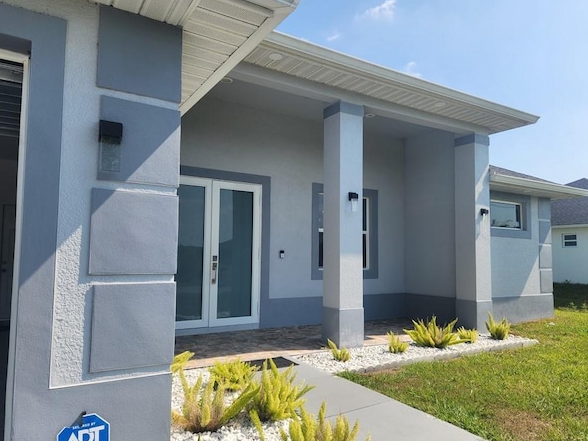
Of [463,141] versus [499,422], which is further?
[463,141]

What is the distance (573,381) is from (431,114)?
4453 mm

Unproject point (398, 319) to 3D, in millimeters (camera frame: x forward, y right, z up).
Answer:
(8764, 2301, -2178)

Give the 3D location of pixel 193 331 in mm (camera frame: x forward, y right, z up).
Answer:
(6705, -1671, -1850)

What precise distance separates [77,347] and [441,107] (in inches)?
245

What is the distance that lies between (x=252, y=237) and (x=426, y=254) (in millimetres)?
3851

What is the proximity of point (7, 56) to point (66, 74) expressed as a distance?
0.38 meters

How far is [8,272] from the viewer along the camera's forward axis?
7.52 metres

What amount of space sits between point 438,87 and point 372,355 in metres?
4.08

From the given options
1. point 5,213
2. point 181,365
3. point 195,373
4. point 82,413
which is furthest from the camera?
point 5,213

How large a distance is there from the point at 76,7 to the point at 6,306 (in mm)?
6714

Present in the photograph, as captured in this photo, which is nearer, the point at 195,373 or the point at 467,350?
the point at 195,373

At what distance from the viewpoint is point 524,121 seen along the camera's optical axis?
7.18 metres

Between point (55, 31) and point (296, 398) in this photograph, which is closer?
point (55, 31)

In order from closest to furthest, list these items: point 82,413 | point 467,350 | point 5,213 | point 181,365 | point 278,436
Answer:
point 82,413, point 278,436, point 181,365, point 467,350, point 5,213

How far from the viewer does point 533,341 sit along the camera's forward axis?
665 centimetres

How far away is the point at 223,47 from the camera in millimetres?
3159

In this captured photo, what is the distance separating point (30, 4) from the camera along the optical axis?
2.43 meters

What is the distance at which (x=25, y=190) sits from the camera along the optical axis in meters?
2.36

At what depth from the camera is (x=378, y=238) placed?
8.79m

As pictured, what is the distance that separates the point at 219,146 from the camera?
7.11 m

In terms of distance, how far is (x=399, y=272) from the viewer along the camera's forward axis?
9044 mm

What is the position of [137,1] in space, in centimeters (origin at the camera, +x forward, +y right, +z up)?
(257, -98, 138)
